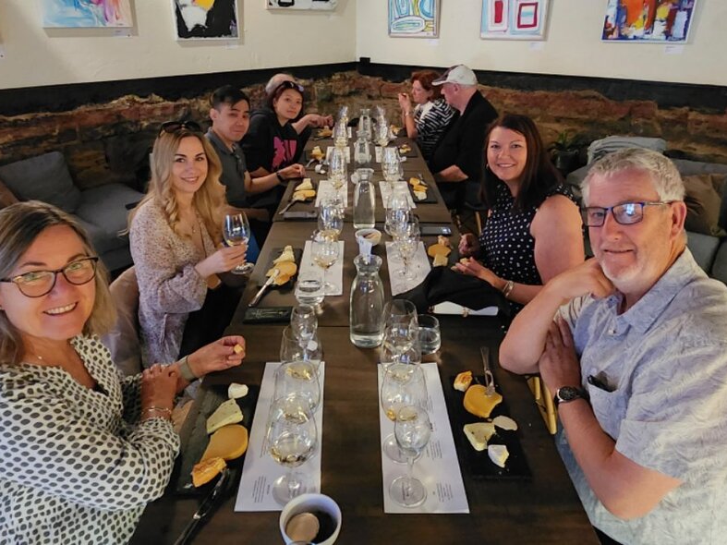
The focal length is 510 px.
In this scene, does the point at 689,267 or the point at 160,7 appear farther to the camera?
the point at 160,7

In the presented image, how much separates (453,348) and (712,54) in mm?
3770

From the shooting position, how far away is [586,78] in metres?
4.53

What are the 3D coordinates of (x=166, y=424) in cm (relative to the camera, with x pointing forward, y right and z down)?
(117, -46, 35)

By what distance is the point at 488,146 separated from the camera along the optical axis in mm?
2191

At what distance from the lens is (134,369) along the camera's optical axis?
1.92m

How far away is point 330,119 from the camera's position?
16.2ft

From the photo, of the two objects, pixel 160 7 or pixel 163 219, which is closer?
pixel 163 219

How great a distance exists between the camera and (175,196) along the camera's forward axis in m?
2.13

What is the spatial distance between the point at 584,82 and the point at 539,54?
1.67 feet

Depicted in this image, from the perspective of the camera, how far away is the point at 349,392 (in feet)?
4.23

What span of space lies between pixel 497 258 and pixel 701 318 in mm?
1161

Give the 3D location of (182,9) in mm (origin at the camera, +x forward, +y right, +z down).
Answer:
(4395, -1574, -2283)

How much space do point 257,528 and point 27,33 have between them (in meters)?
4.00

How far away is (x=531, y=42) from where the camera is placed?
475 centimetres

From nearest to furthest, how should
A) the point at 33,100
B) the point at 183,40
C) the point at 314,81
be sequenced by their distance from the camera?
the point at 33,100 < the point at 183,40 < the point at 314,81

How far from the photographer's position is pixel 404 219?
2.12 m

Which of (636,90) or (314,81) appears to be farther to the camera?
(314,81)

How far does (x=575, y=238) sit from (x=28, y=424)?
5.62 ft

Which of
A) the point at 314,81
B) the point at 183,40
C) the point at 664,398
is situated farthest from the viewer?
the point at 314,81

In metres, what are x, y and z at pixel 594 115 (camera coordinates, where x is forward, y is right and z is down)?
(4.58, 2.06, -1.41)

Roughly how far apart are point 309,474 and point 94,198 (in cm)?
362

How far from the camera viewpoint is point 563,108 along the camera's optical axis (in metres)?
4.74
